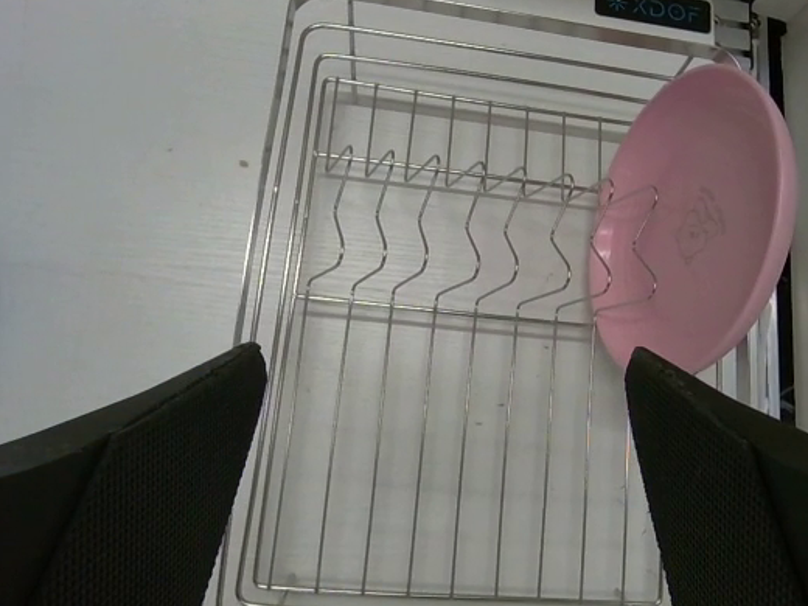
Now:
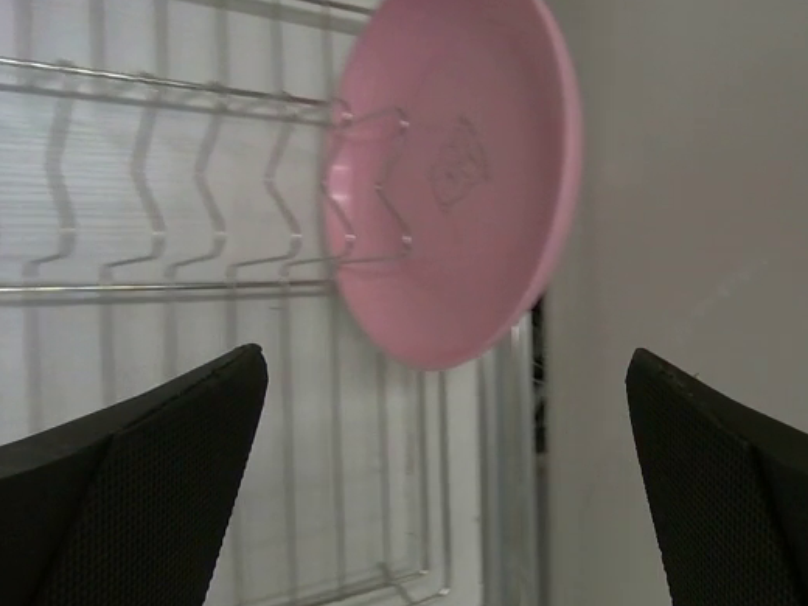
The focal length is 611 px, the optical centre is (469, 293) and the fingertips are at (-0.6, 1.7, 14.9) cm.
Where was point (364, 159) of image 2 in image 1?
[623, 224]
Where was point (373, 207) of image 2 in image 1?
[629, 261]
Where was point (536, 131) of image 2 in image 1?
[759, 186]
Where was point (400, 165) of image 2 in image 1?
[652, 228]
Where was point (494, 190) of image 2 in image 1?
[727, 241]
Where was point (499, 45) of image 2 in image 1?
[732, 129]
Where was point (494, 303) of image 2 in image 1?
[718, 330]
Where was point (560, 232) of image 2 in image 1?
[770, 265]
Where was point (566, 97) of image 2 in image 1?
[781, 160]
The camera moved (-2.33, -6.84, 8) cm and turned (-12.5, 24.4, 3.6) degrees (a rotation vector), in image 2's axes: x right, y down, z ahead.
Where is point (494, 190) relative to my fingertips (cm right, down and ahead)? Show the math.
In image 1: (727, 241)
Lens distortion: small
Corrected for the turn = (727, 241) rotated by (12.5, -24.4, -3.6) degrees = (449, 102)
Disparity in y = 102 − 190 = -88 px
Pixels from centre = 102 − 293 = -191 px
Depth = (focal length × move down − pixels from centre × move ahead) ÷ disparity = (611 × (-6.84) − (-191) × 8) ÷ (-88) = (-4179.24 − (-1528)) ÷ (-88) = -2651.24 ÷ (-88) = 30.1 cm
Right of the camera = (x − centre x) × depth ÷ focal length = (494 − 469) × 30.1 ÷ 611 = 1.2 cm
Down from the camera = (y − centre y) × depth ÷ focal length = (190 − 293) × 30.1 ÷ 611 = -5.1 cm
From the fingertips = (right, down, depth) − fingertips = (1.2, -5.1, 30.1) − (-0.6, 1.7, 14.9) = (1.8, -6.8, 15.2) cm
Between the fingers? no
